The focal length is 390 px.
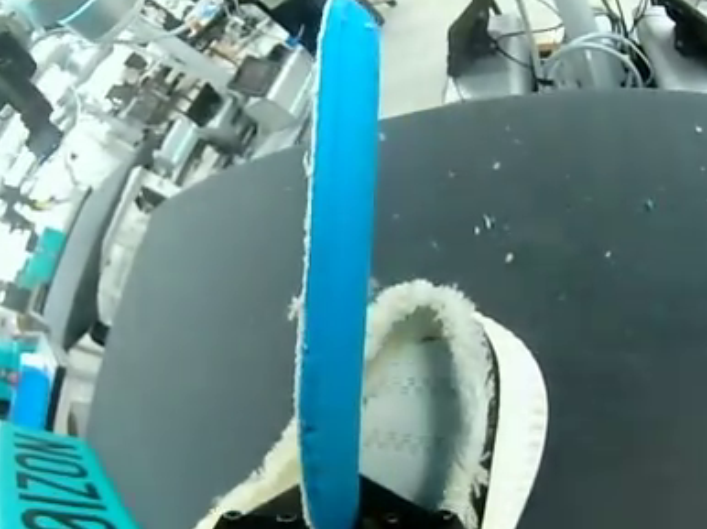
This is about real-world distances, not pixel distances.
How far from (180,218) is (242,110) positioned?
1935 mm

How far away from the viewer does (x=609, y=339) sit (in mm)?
132

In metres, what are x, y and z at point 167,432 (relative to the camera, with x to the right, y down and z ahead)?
(-0.170, 0.146, 0.298)

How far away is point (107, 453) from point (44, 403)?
917 millimetres

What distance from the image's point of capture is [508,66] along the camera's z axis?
0.833 m

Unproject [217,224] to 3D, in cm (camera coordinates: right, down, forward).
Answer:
(-14.2, -4.7, 39.1)

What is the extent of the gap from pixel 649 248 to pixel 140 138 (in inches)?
159.70

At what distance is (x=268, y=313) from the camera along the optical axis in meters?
0.270

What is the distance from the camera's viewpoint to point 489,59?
2.862 feet

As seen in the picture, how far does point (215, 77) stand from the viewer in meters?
1.868

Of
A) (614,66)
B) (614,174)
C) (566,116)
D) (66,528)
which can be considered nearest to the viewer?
(614,174)

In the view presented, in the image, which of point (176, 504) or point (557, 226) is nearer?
point (557, 226)

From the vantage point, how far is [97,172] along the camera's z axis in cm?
331.3

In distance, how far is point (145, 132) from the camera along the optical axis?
325.8cm

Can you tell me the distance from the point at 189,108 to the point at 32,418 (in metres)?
1.878

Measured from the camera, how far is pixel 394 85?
1656mm

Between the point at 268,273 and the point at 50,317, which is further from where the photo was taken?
the point at 50,317
